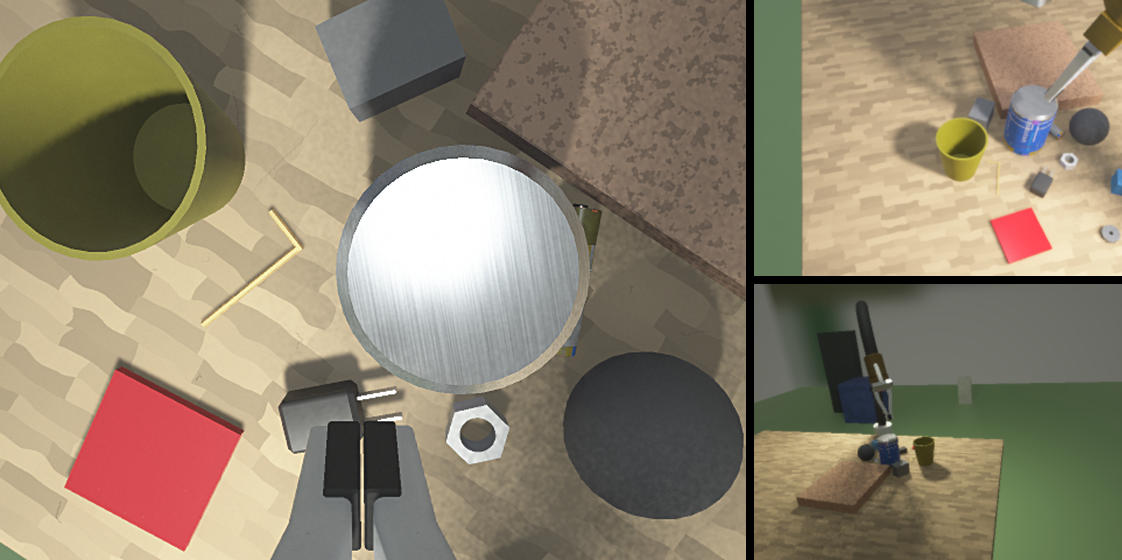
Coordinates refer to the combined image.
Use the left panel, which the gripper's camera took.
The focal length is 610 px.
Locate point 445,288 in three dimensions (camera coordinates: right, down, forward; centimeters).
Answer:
(2.1, 0.3, 17.8)

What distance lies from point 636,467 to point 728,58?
0.520 ft

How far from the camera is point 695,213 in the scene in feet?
0.808

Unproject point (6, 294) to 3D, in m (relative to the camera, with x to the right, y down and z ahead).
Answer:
(-0.187, 0.007, 0.307)

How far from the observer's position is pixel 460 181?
0.571 feet

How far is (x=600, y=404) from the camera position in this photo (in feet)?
0.787

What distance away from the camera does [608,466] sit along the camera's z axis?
0.235 m

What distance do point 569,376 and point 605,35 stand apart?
14.8 cm

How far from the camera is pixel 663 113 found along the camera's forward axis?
242 millimetres

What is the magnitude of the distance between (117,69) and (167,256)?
0.305 feet

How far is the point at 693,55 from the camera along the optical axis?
0.239 metres

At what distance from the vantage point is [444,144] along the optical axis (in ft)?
0.920

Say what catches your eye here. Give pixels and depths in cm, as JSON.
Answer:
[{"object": "tile", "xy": [153, 458], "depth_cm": 30.4}, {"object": "can", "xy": [463, 270], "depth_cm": 17.7}, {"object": "nut", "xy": [483, 445], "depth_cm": 28.9}, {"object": "ball", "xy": [652, 435], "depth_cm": 22.6}, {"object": "hex key", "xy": [262, 275], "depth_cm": 29.2}, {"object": "plug", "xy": [325, 408], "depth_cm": 28.0}]

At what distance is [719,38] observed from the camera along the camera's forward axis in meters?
0.238

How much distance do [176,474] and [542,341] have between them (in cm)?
21.1
